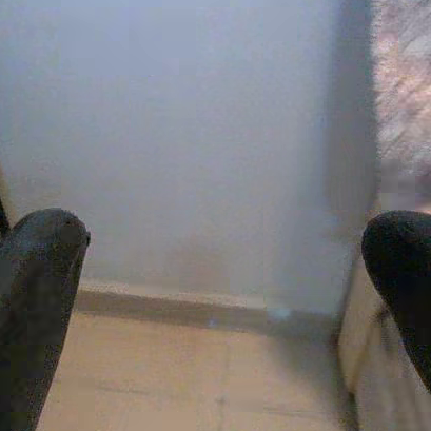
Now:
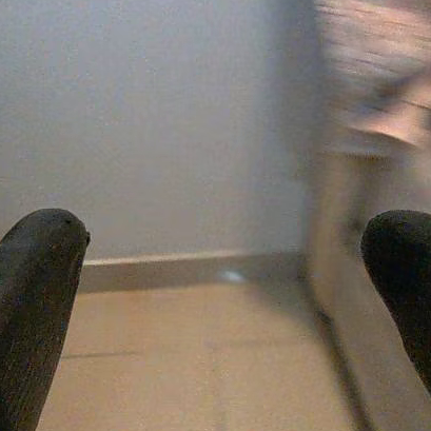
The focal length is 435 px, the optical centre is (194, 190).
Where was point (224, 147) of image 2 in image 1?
[262, 197]
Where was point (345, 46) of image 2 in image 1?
[392, 125]
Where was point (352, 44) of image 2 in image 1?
[402, 124]
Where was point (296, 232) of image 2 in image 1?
[331, 294]
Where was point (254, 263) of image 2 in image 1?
[282, 318]
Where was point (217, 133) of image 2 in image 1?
[256, 182]
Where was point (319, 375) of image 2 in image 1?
out of view
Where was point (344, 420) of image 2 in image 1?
out of view
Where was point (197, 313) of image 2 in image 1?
[214, 361]
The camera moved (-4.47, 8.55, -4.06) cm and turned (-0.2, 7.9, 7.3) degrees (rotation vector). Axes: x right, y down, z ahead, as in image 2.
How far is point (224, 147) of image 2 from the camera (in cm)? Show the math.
Match in image 1: (262, 197)
Lens distortion: small
Without the rotation = (262, 197) rotated by (0.2, -7.9, -7.3) degrees = (202, 191)
Parallax in y = 191 - 147 = 44 px
Pixels from centre = 191 - 190 = 1 px
Depth = (focal length * move down - pixels from centre * move ahead) / parallax = (435 * 8.55 - 1 * (-4.06)) / 44 = (3719.25 - (-4.06)) / 44 = 3723.31 / 44 = 84.6 cm
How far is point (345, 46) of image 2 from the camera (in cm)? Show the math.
Match in image 1: (392, 125)
Lens distortion: small
Without the rotation = (392, 125) rotated by (0.2, -7.9, -7.3) degrees = (314, 107)
Parallax in y = 107 - 46 = 61 px
Pixels from centre = 107 - 190 = -83 px
Depth = (focal length * move down - pixels from centre * move ahead) / parallax = (435 * 8.55 - (-83) * (-4.06)) / 61 = (3719.25 - 336.98) / 61 = 3382.27 / 61 = 55.4 cm
